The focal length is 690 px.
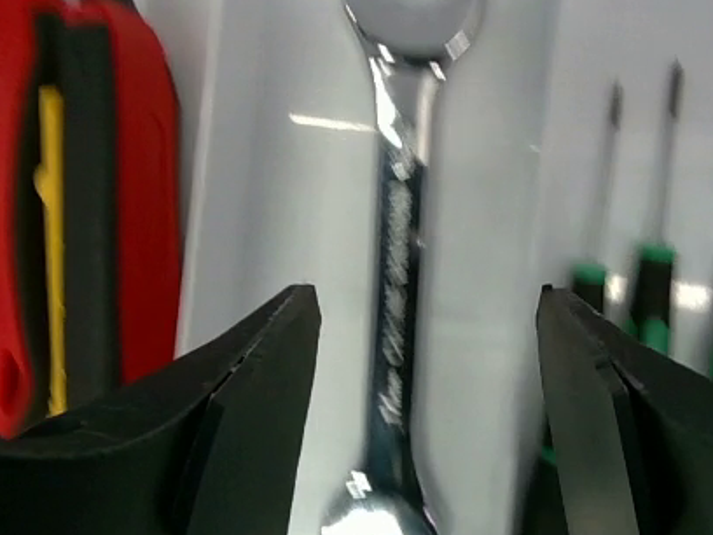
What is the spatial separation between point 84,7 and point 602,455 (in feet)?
0.525

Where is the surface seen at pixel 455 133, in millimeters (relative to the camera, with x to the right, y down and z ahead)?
(27, -37, 185)

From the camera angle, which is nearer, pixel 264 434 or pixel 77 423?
pixel 77 423

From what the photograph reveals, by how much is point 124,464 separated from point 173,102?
14.5 centimetres

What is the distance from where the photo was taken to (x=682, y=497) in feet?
0.200

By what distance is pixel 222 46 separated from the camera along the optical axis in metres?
0.194

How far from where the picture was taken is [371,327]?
191 mm

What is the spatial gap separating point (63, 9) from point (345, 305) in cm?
11.5

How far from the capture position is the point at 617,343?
10.3cm

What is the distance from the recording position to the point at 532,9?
0.583 ft

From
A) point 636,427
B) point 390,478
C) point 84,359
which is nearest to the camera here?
point 636,427

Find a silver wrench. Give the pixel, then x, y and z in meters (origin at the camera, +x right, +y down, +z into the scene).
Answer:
(402, 261), at (0.013, -0.002, 0.187)

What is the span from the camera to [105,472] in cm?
6.1

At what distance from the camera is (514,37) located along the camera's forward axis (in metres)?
0.179

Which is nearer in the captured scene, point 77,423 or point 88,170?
point 77,423

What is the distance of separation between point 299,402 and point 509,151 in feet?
0.294

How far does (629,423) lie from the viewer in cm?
7.7

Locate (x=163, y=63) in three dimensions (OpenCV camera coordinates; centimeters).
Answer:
(-5.2, -5.5, 18.8)
